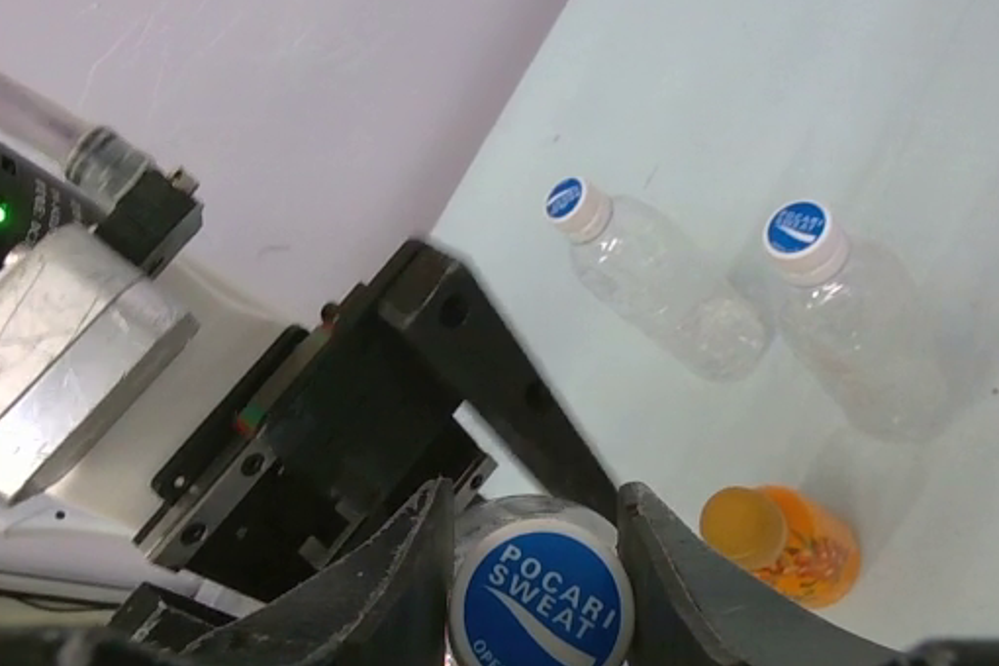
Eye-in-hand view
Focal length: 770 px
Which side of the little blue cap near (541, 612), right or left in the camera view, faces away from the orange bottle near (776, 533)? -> left
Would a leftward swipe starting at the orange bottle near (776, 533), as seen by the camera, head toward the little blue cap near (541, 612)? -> yes
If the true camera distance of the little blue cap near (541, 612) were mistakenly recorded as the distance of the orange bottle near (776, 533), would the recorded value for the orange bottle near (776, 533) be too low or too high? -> too low
